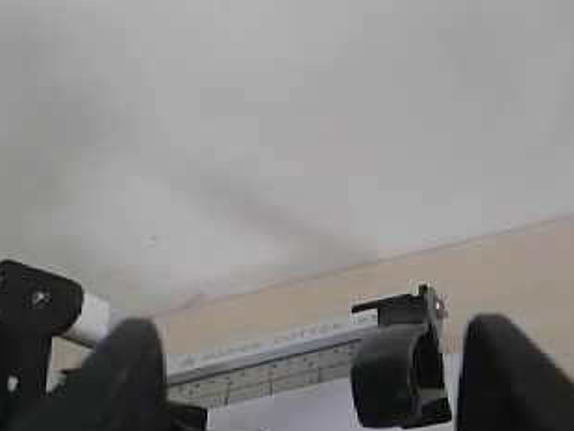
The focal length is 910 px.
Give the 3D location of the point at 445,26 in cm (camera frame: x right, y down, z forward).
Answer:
(10.8, -12.8, 61.0)

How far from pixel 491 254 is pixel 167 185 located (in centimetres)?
24.6

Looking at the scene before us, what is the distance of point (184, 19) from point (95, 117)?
103mm

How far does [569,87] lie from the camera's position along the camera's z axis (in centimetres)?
62.6

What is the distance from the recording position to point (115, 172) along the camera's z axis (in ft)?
2.256

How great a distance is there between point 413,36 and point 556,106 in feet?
0.376

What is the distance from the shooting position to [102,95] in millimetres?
655

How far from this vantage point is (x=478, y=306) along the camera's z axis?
24.35 inches

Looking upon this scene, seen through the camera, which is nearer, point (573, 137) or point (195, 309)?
point (573, 137)

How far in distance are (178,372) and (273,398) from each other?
7.1 cm

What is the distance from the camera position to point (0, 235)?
722mm

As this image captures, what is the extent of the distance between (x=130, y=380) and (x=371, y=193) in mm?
587

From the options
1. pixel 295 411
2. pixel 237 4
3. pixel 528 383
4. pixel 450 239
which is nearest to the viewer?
pixel 528 383

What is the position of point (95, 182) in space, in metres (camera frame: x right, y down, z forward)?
(-0.144, -0.026, 0.693)

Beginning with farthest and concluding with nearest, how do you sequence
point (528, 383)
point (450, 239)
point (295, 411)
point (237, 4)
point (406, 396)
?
point (450, 239)
point (237, 4)
point (295, 411)
point (406, 396)
point (528, 383)

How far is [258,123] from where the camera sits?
0.658 m

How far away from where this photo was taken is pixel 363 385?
264mm

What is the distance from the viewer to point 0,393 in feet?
1.295

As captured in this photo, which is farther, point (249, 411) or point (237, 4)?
point (237, 4)

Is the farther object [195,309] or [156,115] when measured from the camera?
[195,309]

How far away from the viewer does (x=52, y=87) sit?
0.655 meters

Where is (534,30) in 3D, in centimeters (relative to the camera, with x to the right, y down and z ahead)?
(16.8, -12.5, 60.7)

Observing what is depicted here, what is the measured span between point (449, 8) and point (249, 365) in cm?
26.8
